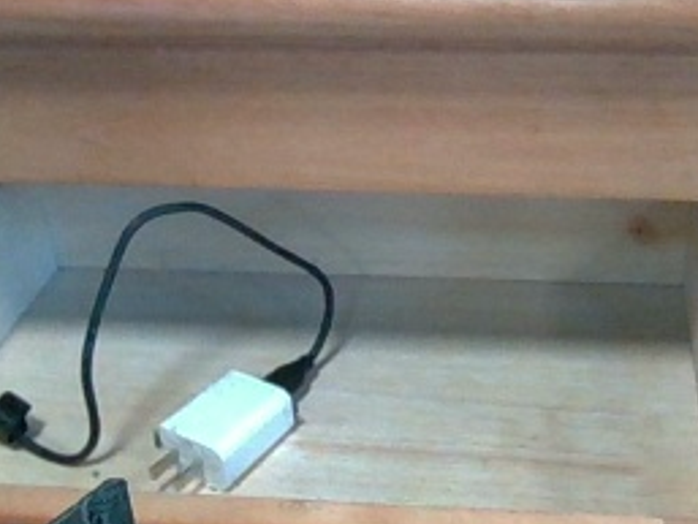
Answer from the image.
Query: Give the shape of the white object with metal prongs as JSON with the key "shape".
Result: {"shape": "rectangular block with rounded edges"}
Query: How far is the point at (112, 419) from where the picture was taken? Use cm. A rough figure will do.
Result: 49cm
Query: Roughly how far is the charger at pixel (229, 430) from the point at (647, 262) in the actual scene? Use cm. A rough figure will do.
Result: 23cm
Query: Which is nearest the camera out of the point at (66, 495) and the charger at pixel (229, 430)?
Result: the point at (66, 495)
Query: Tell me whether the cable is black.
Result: Yes, the cable is black.
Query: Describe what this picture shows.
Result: A white plug-in charger with a black cable attached lies in an otherwise empty, light wooden drawer.
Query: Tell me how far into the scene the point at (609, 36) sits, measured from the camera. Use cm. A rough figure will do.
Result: 36cm
